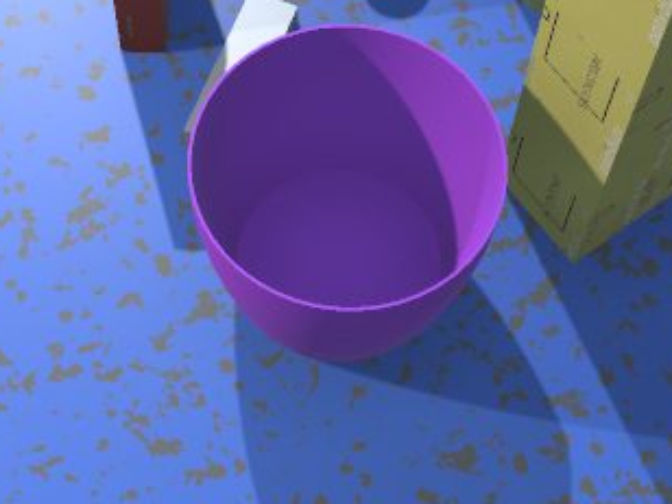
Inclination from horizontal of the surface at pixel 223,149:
82°
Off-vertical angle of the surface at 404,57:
3°
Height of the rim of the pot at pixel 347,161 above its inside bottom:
3.9 inches
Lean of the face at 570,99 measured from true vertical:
0°
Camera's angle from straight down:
24°
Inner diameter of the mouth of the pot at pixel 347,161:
4.9 inches
